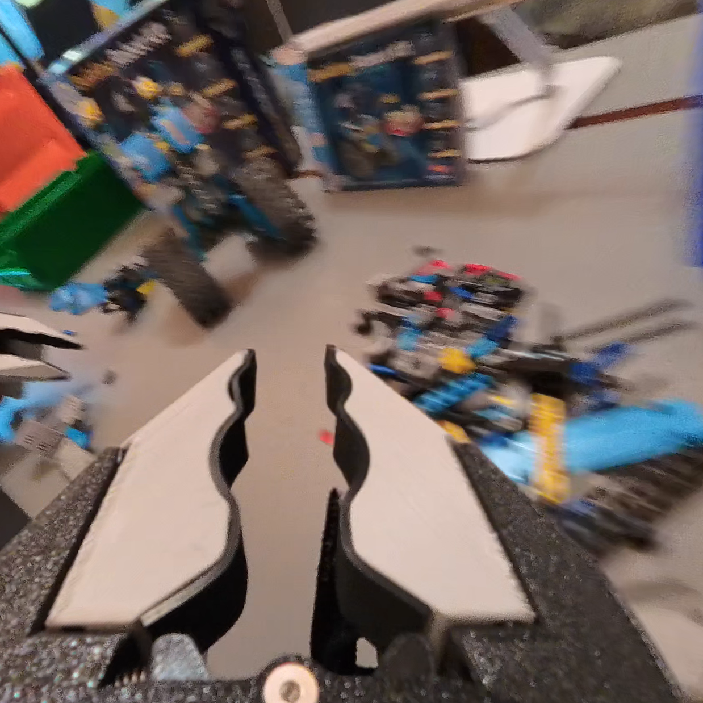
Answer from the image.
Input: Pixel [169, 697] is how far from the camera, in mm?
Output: Approximately 45 mm.
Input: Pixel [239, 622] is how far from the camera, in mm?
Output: Approximately 215 mm.
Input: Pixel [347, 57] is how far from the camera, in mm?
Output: Approximately 447 mm.
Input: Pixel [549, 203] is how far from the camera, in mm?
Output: Approximately 381 mm.
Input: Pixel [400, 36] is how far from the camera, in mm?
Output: Approximately 410 mm.
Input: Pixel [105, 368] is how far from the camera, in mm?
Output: Approximately 467 mm.
